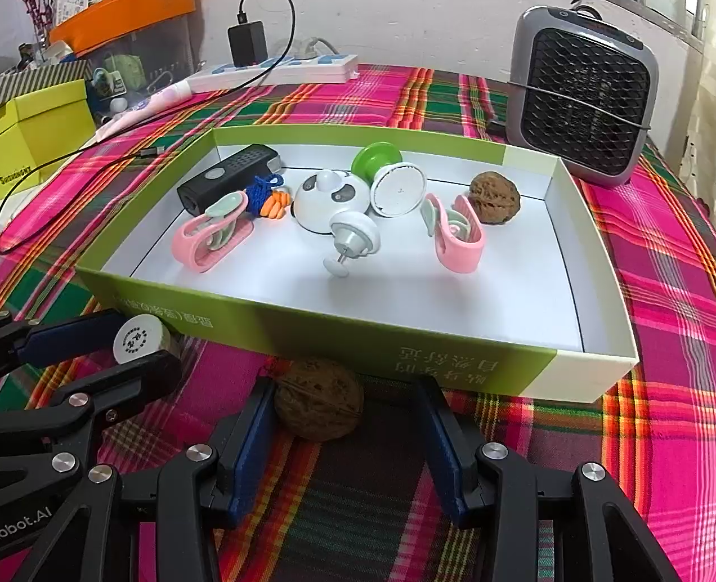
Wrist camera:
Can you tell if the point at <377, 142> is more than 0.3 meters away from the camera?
nope
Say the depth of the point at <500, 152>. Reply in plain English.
About 0.187 meters from the camera.
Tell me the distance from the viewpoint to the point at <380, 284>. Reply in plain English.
0.161 meters from the camera.
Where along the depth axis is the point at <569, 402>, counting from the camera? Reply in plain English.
0.119 meters, roughly.
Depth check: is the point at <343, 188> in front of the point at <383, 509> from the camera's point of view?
nope
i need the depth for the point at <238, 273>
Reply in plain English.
It's 0.167 meters away.
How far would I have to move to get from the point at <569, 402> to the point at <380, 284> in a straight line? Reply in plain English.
Straight line: 0.101 meters.
